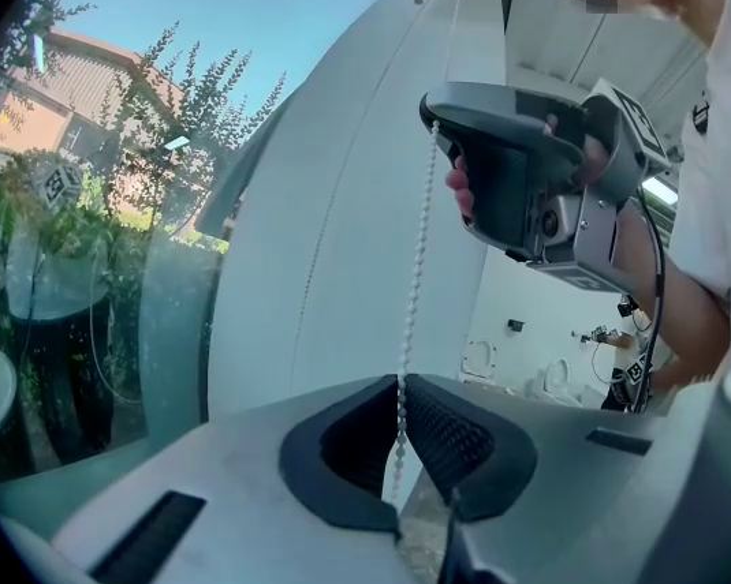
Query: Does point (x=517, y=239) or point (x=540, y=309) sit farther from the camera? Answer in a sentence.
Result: Comparing point (x=517, y=239) with point (x=540, y=309), the object at greater depth is point (x=540, y=309).
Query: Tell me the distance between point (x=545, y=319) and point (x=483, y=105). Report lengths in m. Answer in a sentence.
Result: The straight-line distance between point (x=545, y=319) and point (x=483, y=105) is 2.868 m.
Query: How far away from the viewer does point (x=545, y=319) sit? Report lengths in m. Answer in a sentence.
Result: Point (x=545, y=319) has a depth from the camera of 1.962 m.
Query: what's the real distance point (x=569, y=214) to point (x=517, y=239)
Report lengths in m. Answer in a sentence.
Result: The actual distance between point (x=569, y=214) and point (x=517, y=239) is close to 0.048 m.
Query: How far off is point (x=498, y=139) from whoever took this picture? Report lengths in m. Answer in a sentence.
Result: Measured from the camera, point (x=498, y=139) is 0.092 m away.
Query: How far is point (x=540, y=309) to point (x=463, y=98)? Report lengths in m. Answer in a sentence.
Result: The straight-line distance between point (x=540, y=309) and point (x=463, y=98) is 2.843 m.
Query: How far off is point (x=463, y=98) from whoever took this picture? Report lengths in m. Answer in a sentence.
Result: By my estimate, point (x=463, y=98) is 0.080 m from the camera.
